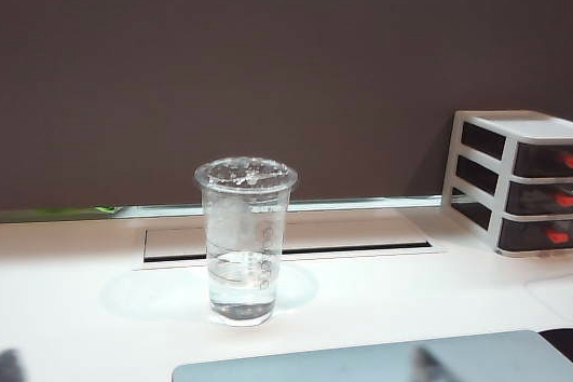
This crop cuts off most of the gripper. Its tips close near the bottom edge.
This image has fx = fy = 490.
how much to move the arm left or right and up or down so it lines up with the laptop
A rough figure will do.

Right by 198mm, down by 248mm.

From where this photo was taken, how far away is the laptop? A rough figure will do.

~382mm.

